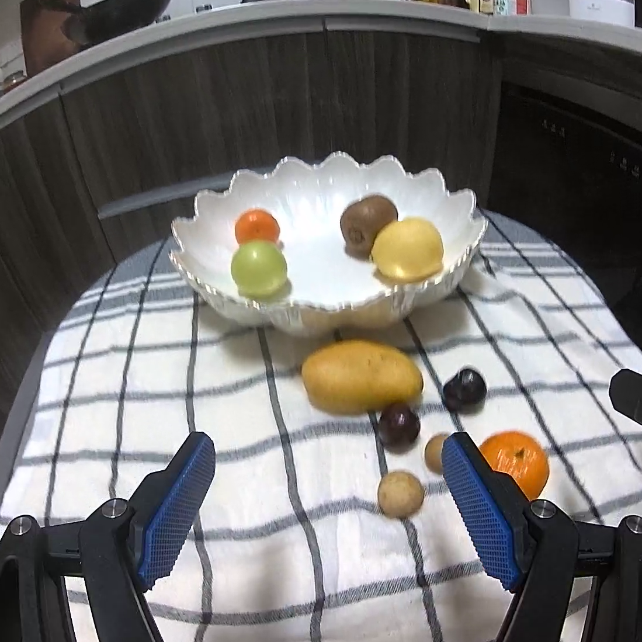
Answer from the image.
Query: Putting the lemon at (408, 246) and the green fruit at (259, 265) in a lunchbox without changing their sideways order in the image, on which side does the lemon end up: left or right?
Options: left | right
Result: right
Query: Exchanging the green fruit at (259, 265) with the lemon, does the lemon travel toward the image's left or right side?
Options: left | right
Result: left
